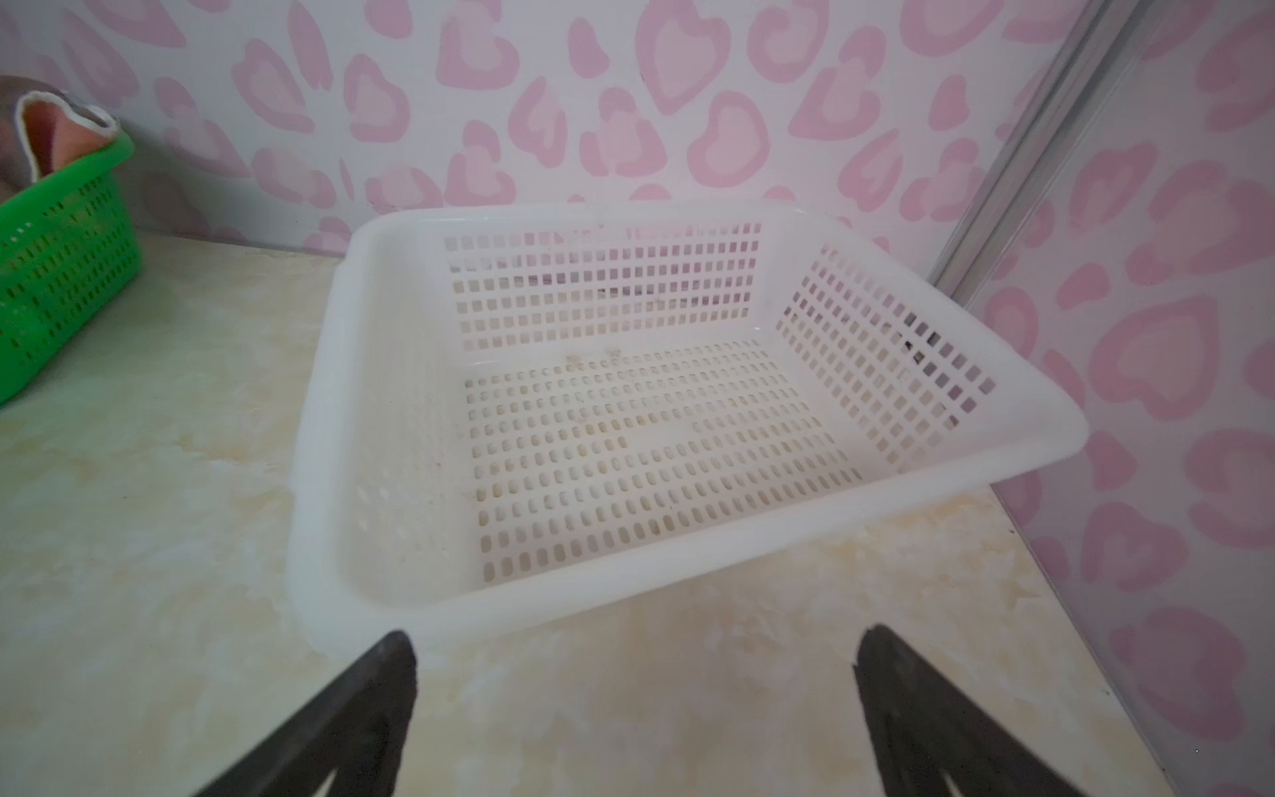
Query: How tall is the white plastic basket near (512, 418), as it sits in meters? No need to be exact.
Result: roughly 0.11 m
